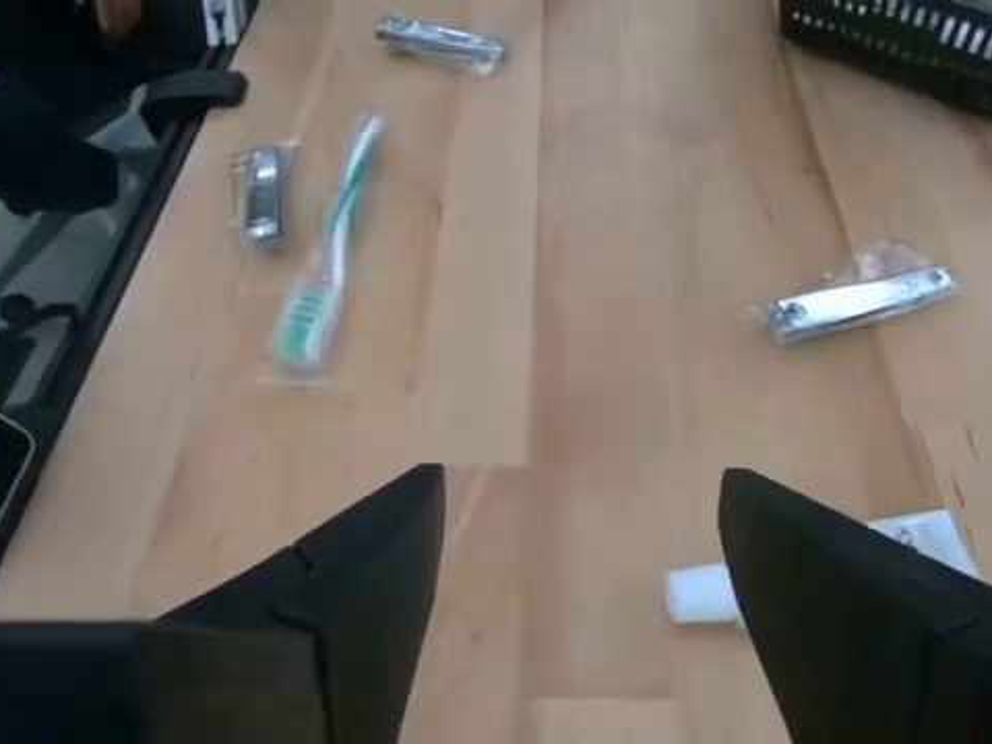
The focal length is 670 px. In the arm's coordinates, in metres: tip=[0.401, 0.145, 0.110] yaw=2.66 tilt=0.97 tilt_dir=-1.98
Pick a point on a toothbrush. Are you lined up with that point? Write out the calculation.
Toothbrush: at (315, 302)
Going straight down, the gripper lands at: (605, 654)
Error right in the picture ~ -0.114 m
Error up in the picture ~ 0.140 m
Picture right, in the arm's axes = (cos(yaw), sin(yaw)) = (cos(2.66), sin(2.66)) = (-0.886, 0.463)
Picture up, in the arm's axes = (-sin(yaw), cos(yaw)) = (-0.463, -0.886)
Move = error right * picture right + error up * picture up = -0.114 * (-0.886, 0.463) + 0.140 * (-0.463, -0.886) = (0.036, -0.177) m
New position = tip + move = (0.401, 0.145) + (0.036, -0.177) = (0.437, -0.032) m
Length of the move = sqrt(0.036**2 + (-0.177)**2) = 0.181 m
Lined up (within 0.02 m)? 0.181 >= 0.02, so no
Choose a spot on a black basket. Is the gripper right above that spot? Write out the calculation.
Black basket: at (972, 54)
Going straight down, the gripper lands at: (605, 654)
Error right in the picture ~ 0.186 m
Error up in the picture ~ 0.249 m
Picture right, in the arm's axes = (cos(yaw), sin(yaw)) = (cos(2.66), sin(2.66)) = (-0.886, 0.463)
Picture up, in the arm's axes = (-sin(yaw), cos(yaw)) = (-0.463, -0.886)
Move = error right * picture right + error up * picture up = 0.186 * (-0.886, 0.463) + 0.249 * (-0.463, -0.886) = (-0.280, -0.134) m
New position = tip + move = (0.401, 0.145) + (-0.280, -0.134) = (0.121, 0.011) m
Length of the move = sqrt((-0.280)**2 + (-0.134)**2) = 0.310 m
Lined up (within 0.02 m)? 0.310 >= 0.02, so no
